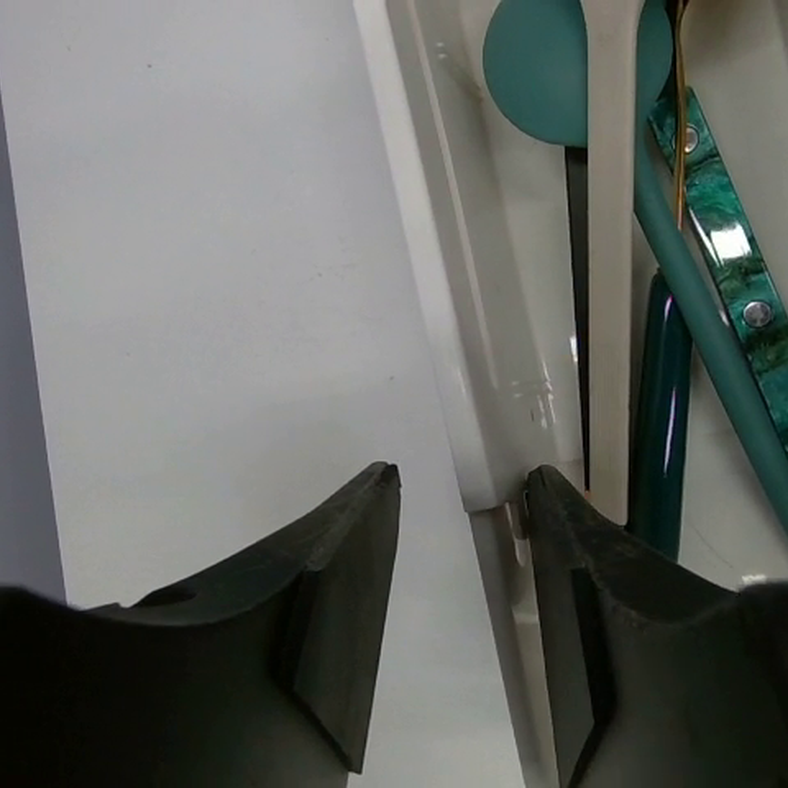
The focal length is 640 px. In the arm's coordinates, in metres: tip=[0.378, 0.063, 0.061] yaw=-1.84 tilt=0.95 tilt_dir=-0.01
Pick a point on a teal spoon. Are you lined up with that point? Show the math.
Teal spoon: at (536, 69)
Where the gripper would land if it went straight down: (458, 473)
Gap right in the picture ≈ 0.020 m
Gap up in the picture ≈ 0.092 m
Picture right, in the arm's axes = (cos(yaw), sin(yaw)) = (cos(-1.84), sin(-1.84)) = (-0.266, -0.964)
Picture up, in the arm's axes = (-sin(yaw), cos(yaw)) = (0.964, -0.266)
Move = gap right · picture right + gap up · picture up = 0.020 · (-0.266, -0.964) + 0.092 · (0.964, -0.266) = (0.083, -0.044) m
Goal = tip + move = (0.378, 0.063) + (0.083, -0.044) = (0.461, 0.019) m
Distance to move = √(0.083² + (-0.044)²) = 0.094 m
Lined up (within 0.02 m)? 0.094 ≥ 0.02, so no
